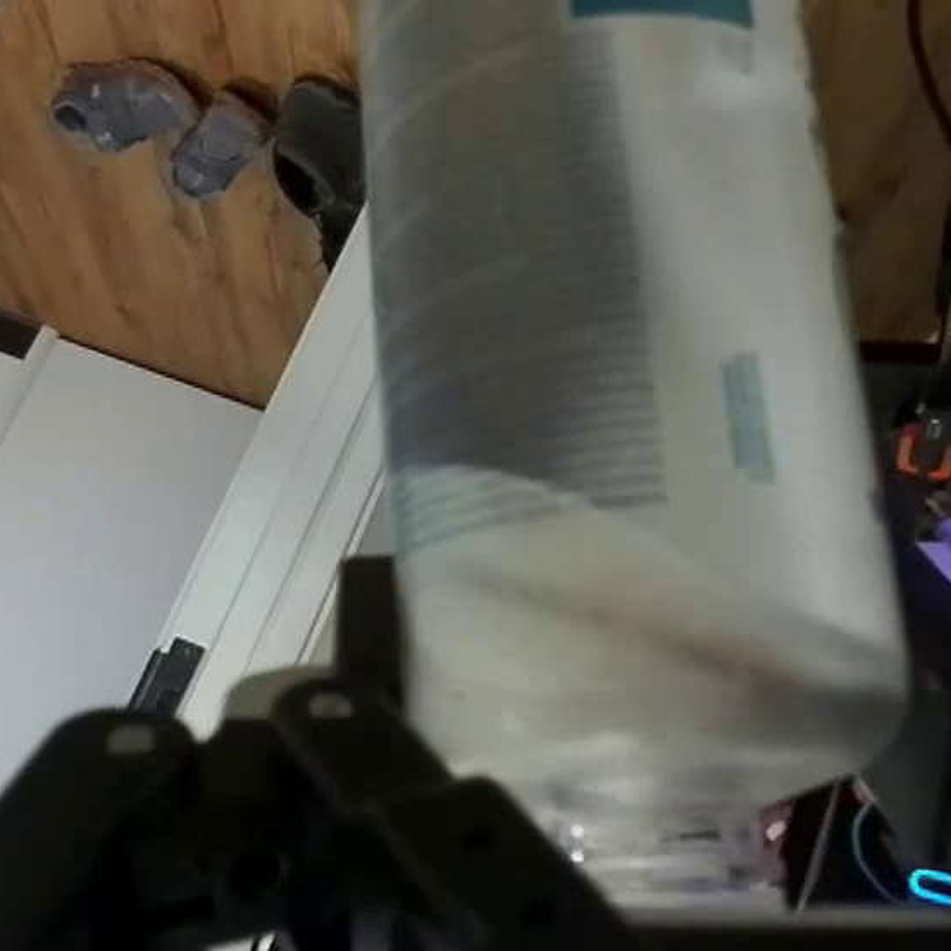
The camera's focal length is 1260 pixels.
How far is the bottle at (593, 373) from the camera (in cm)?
14.7
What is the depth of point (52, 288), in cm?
302.7
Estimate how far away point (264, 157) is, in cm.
216.4
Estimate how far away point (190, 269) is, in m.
2.620
